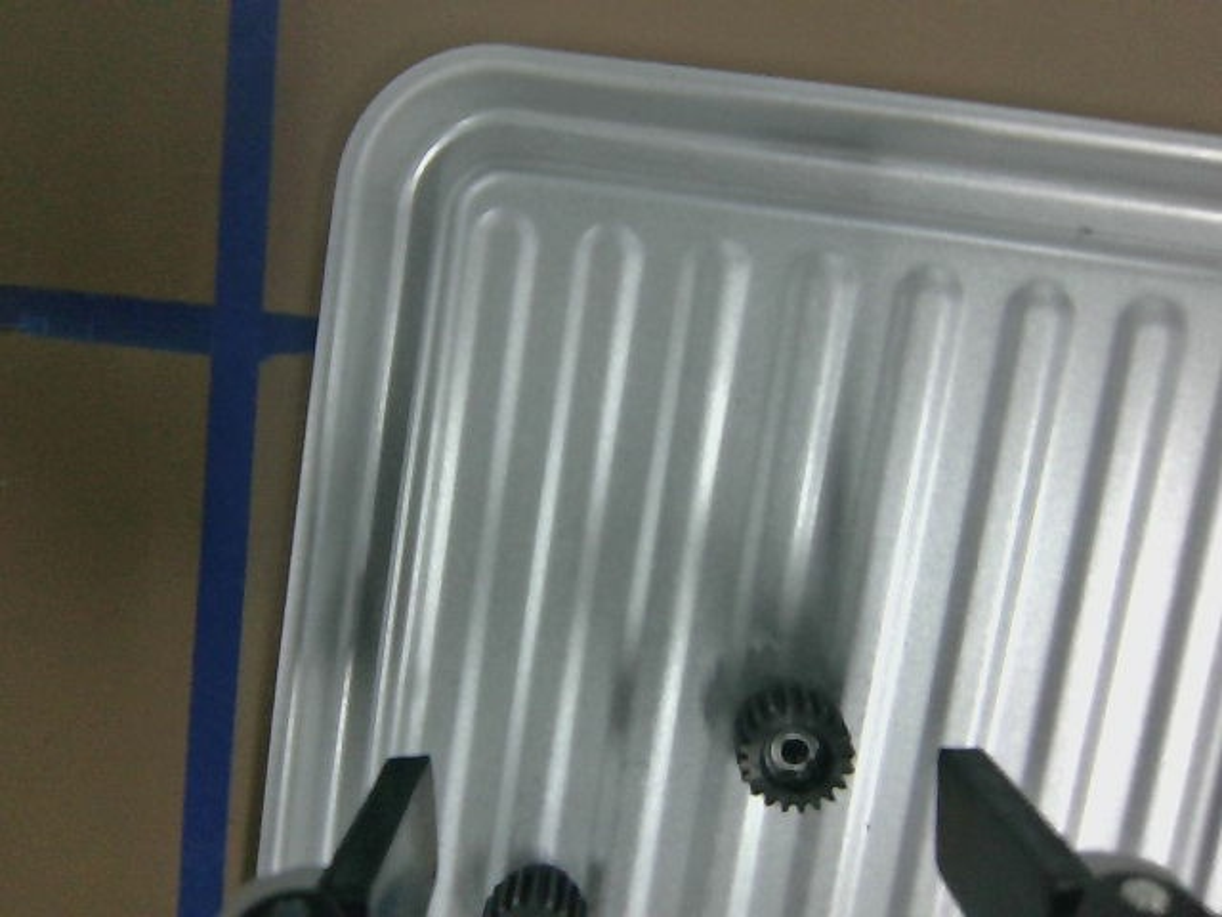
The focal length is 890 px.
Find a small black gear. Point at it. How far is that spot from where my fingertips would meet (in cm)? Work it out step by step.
Where the fingertips would meet: at (680, 780), depth ~ 16.0 cm
Small black gear: at (791, 734), depth ~ 16.9 cm
Ahead = object depth - fingertip depth = 16.9 - 16.0 = 0.9 cm
Right of the fingertips ~ 2.2 cm
Down from the fingertips ~ -0.6 cm
Total distance = sqrt(ahead**2 + right**2 + down**2) = sqrt(0.9**2 + 2.2**2 + (-0.6)**2) = 2.5 cm
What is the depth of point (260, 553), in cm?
18.3
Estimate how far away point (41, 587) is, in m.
0.187
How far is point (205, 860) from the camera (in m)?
0.191
